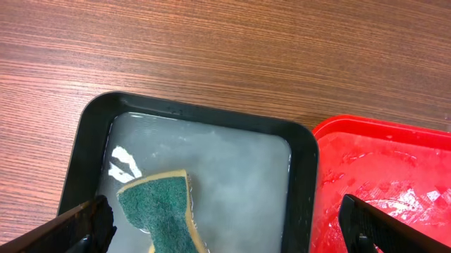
From the wrist camera view, how far is the sponge from the fingertips?
(A) 100 mm
(B) 150 mm

A

The red tray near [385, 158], left or right of the fingertips, and how much?
(A) 163 mm to the right
(B) 163 mm to the left

A

How far does the hand need to go straight ahead to be even with the red tray?
(A) 123 mm
(B) 19 mm
(C) 67 mm
(D) 36 mm

A

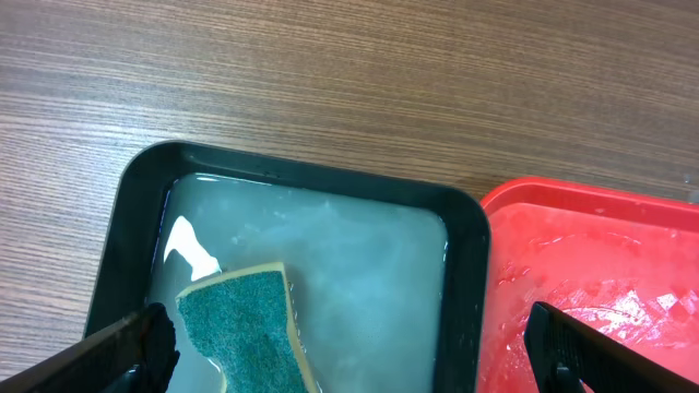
From the wrist camera view, how far is the red tray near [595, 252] from the fingertips?
(A) 122 mm
(B) 212 mm
(C) 70 mm
(D) 40 mm

B

The sponge, left or right of the fingertips, and how much?
(A) 57 mm to the right
(B) 57 mm to the left

B

How far does the hand need to go straight ahead to be even with the sponge?
(A) 17 mm
(B) 63 mm
(C) 26 mm
(D) 40 mm

B

